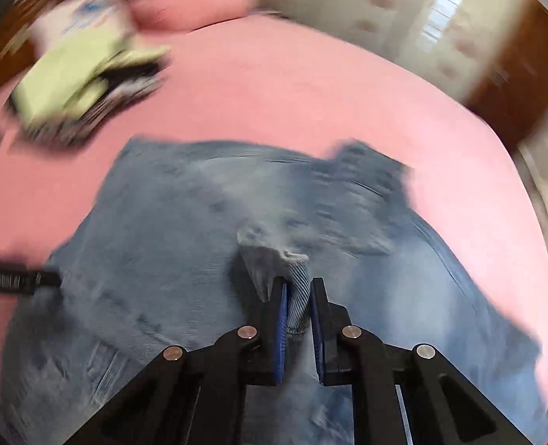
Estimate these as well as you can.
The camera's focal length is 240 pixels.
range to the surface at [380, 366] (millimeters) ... 60
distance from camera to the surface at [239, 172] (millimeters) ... 312
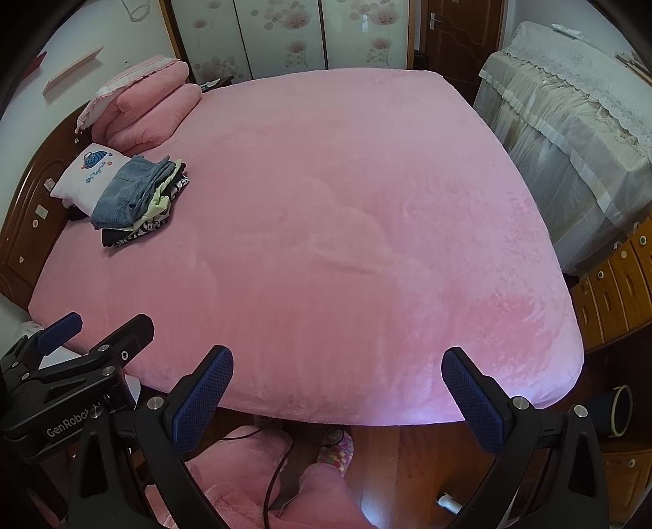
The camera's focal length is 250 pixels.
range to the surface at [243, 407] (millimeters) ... 362
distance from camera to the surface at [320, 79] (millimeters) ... 1076
